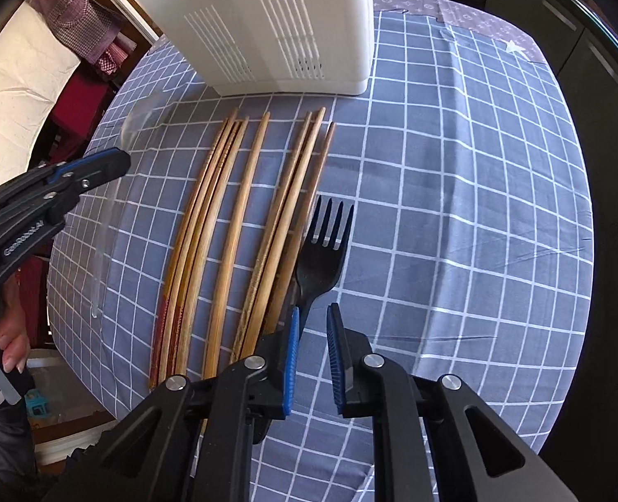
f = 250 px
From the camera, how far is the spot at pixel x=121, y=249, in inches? 7.2in
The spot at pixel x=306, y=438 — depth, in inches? 5.1in
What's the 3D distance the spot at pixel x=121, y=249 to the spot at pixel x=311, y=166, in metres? 0.180m
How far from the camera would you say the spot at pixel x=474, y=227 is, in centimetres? 13.0cm
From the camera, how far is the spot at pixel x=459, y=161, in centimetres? 13.6cm
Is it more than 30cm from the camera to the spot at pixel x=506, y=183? nope
